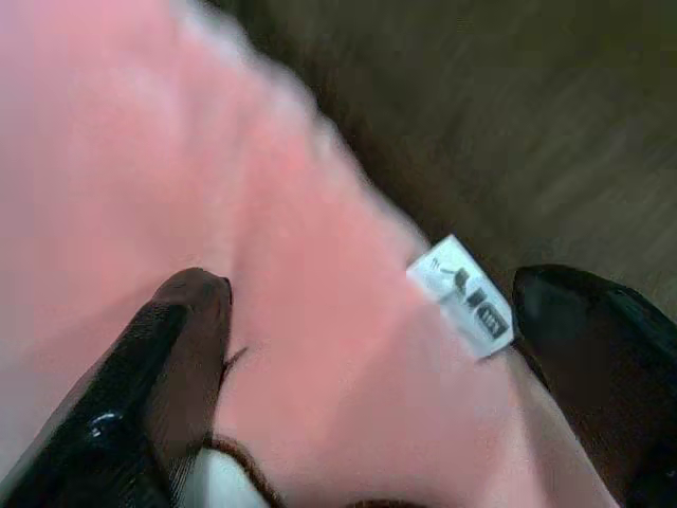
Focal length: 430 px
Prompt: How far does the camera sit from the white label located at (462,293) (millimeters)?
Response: 109 mm

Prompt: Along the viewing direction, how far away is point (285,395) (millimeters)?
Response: 95 mm

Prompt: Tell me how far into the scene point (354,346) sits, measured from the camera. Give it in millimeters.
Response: 104 mm

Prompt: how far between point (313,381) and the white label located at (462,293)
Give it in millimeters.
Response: 43 mm

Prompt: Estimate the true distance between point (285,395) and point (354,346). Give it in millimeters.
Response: 20 mm

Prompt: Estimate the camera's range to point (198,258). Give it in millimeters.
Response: 108 mm

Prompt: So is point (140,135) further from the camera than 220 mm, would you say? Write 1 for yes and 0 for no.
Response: 0

